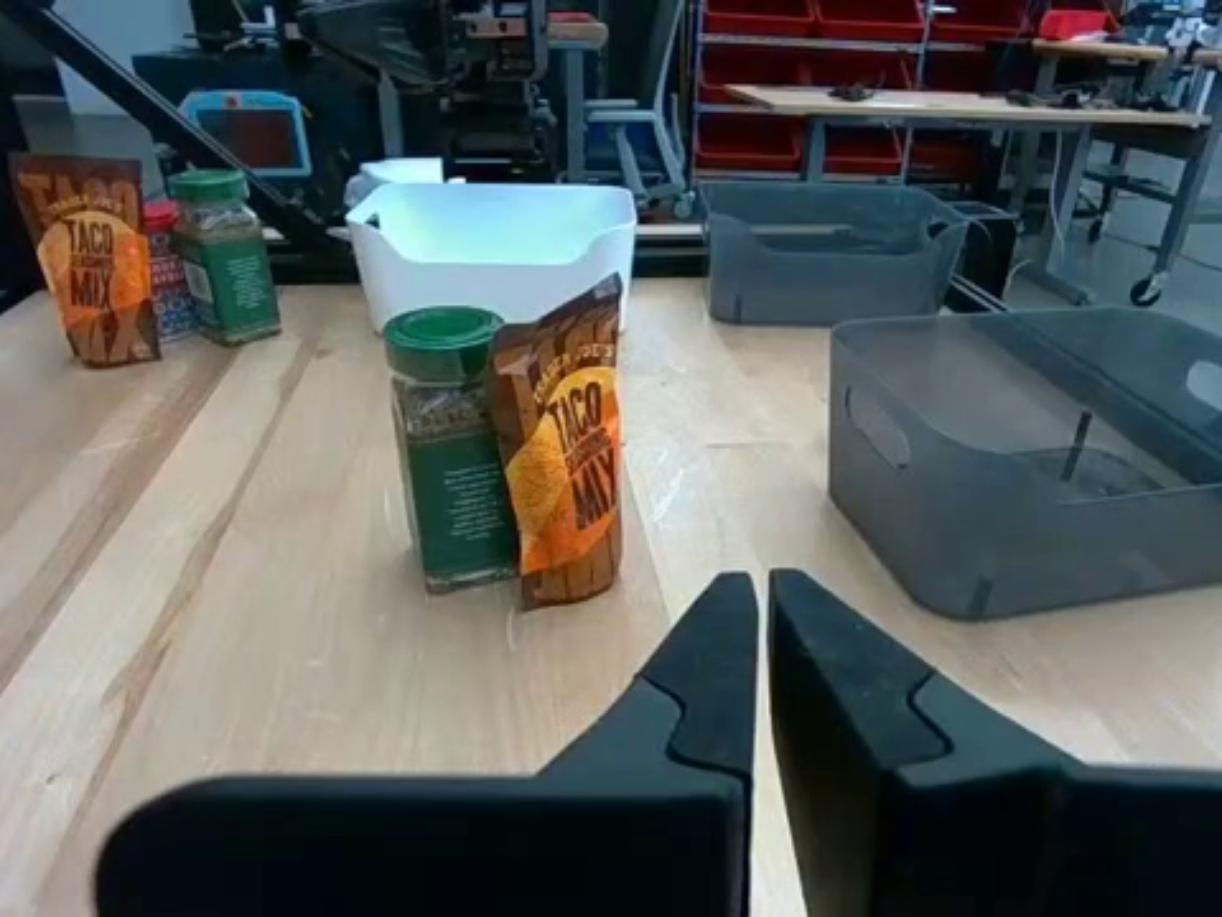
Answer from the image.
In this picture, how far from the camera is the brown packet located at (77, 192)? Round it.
about 19 in
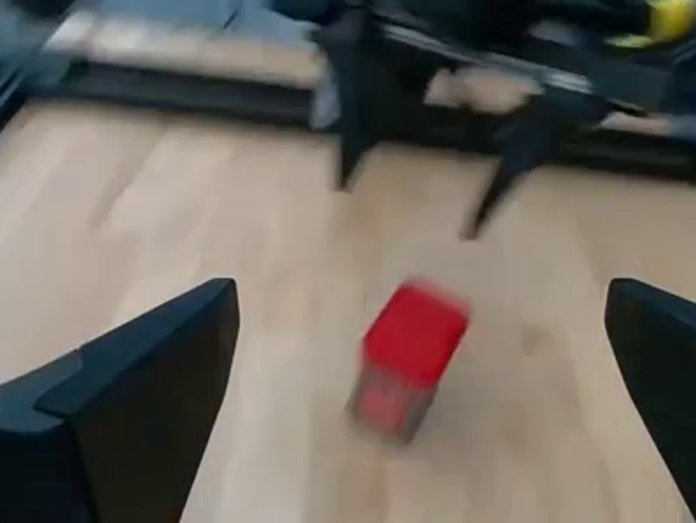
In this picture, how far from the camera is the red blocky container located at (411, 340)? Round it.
about 12 in
